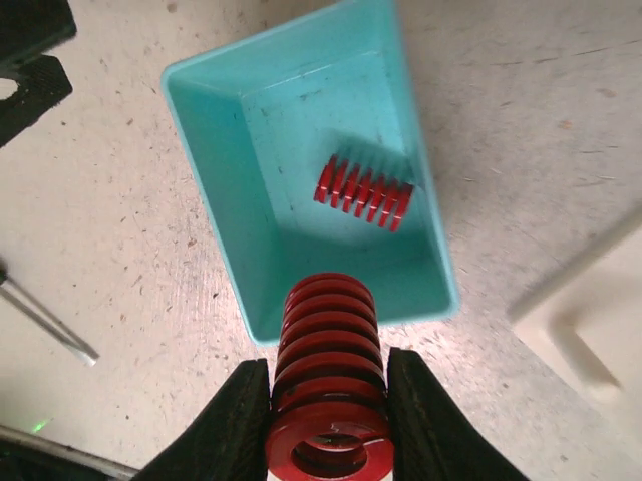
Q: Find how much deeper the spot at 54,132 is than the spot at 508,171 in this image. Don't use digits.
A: Five centimetres.
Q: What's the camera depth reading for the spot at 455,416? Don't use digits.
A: Six centimetres.
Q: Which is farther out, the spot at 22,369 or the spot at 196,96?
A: The spot at 22,369.
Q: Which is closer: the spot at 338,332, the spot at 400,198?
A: The spot at 338,332.
